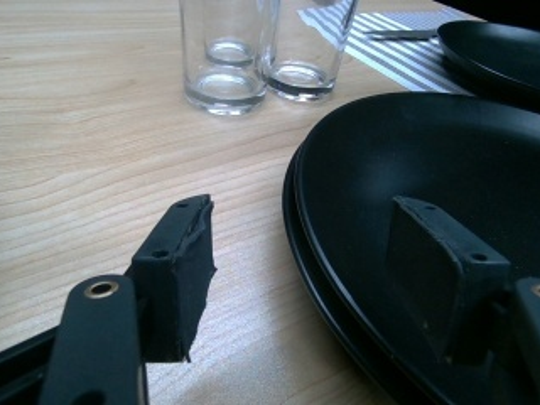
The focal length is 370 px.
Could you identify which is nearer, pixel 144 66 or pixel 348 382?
pixel 348 382

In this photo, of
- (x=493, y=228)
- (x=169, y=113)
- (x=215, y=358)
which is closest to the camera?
(x=215, y=358)

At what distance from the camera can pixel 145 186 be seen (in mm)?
183

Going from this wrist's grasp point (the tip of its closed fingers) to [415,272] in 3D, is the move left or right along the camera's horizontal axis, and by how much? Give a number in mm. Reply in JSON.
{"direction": "right", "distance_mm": 26}

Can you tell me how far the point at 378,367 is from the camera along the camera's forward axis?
0.097 m

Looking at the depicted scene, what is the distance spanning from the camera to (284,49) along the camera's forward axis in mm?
250

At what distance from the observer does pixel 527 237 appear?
17.4 cm

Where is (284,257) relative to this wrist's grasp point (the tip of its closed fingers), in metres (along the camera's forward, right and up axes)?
(0.048, -0.002, -0.016)

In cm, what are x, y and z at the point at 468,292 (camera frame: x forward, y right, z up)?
(7.0, 3.8, -1.7)

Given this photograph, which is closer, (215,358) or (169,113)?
(215,358)

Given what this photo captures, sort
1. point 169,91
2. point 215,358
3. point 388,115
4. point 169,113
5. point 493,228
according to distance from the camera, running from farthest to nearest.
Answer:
1. point 169,91
2. point 169,113
3. point 388,115
4. point 493,228
5. point 215,358

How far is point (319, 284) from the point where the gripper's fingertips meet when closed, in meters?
0.019

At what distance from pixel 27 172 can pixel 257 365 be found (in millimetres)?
145

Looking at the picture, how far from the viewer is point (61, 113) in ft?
0.722

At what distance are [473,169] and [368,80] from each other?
15.2cm

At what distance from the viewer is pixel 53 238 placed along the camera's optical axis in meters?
0.151

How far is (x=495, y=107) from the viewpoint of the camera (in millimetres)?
223

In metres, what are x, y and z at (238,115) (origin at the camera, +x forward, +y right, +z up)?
(0.247, -0.021, 0.058)

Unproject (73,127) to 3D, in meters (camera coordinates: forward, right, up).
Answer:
(0.211, -0.115, 0.044)

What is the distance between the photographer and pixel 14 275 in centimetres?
13.6

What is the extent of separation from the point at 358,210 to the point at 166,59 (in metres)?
0.220

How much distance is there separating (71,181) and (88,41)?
187 millimetres

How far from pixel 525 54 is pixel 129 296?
0.492 meters

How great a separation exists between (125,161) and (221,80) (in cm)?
7.8

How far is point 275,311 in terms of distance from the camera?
0.141 m

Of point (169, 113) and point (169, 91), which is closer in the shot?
point (169, 113)

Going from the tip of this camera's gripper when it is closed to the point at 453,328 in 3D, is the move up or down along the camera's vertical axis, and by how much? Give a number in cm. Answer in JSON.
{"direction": "down", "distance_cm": 1.7}
